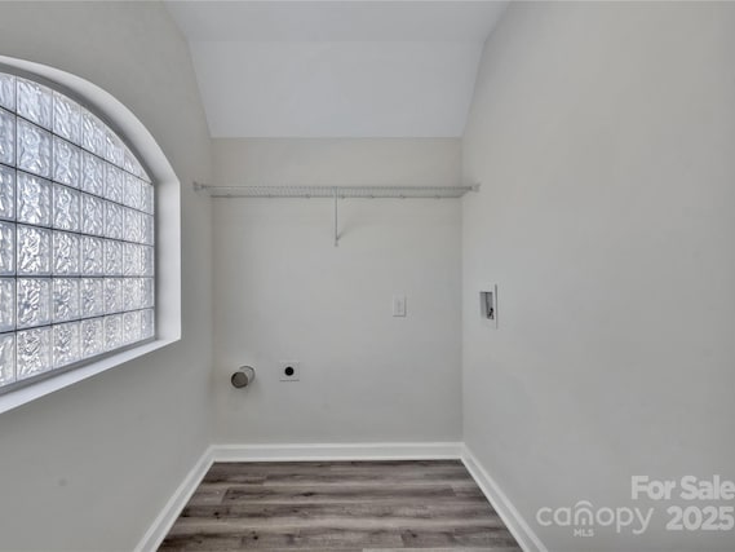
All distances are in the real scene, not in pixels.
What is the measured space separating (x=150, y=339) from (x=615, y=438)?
1908 mm

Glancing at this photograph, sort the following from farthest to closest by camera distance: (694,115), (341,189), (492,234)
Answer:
1. (341,189)
2. (492,234)
3. (694,115)

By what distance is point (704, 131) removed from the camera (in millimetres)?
793

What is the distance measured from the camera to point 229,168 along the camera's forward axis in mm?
2192

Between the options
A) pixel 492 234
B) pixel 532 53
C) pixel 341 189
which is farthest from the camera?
pixel 341 189

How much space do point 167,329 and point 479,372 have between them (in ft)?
5.70

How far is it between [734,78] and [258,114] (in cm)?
207

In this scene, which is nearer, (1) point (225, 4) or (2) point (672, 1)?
(2) point (672, 1)

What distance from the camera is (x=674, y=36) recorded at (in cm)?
85

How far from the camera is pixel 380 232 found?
7.39ft

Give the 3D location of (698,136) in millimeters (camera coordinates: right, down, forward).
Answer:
(738, -312, 805)

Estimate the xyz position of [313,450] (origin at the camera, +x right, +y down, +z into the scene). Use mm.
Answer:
(-360, 1138, 2217)

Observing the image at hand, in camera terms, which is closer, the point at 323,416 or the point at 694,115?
the point at 694,115

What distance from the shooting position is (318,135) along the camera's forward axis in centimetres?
221

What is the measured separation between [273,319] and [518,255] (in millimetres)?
1497

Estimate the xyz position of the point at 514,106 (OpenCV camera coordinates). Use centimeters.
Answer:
(67, -77, 160)

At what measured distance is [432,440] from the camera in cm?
229

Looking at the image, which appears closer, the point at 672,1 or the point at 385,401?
the point at 672,1

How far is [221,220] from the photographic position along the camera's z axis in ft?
7.15

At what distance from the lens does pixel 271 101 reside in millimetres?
2067

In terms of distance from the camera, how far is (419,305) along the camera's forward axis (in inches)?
89.8

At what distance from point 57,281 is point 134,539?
107 centimetres

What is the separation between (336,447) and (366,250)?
51.5 inches
